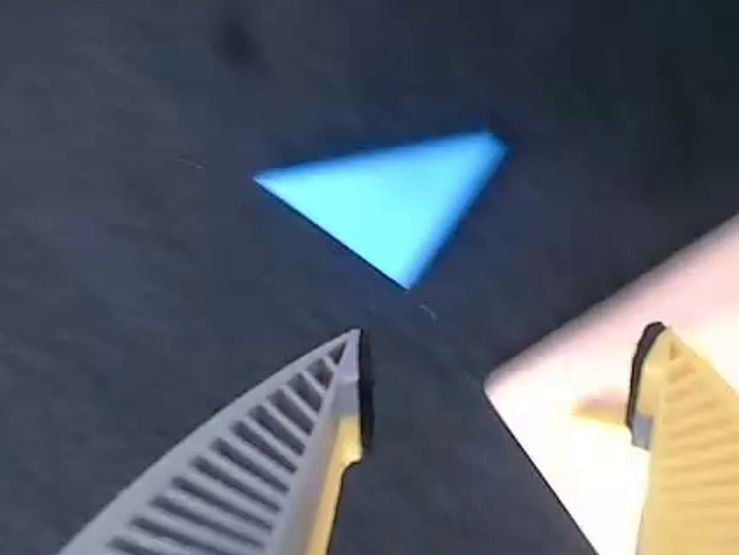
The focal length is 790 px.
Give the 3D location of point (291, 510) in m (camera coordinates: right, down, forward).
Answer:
(-0.009, 0.026, 0.091)

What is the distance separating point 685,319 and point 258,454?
0.087 m

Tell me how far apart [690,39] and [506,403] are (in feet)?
0.247

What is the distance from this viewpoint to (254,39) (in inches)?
5.98

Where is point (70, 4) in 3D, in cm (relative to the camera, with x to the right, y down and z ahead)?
(-5.9, -5.4, 15.9)

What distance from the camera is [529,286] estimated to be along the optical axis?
0.496 feet

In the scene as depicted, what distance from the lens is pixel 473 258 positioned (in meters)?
0.153

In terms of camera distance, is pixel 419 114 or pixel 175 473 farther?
pixel 419 114

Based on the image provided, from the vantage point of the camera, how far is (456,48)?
0.143 metres

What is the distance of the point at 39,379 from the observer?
0.185m

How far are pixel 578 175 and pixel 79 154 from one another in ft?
0.333

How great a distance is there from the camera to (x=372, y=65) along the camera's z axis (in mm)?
147

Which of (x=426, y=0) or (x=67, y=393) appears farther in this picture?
(x=67, y=393)

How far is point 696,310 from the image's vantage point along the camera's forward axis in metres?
0.144

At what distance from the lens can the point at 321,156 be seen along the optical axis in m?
0.155

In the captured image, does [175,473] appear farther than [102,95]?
No
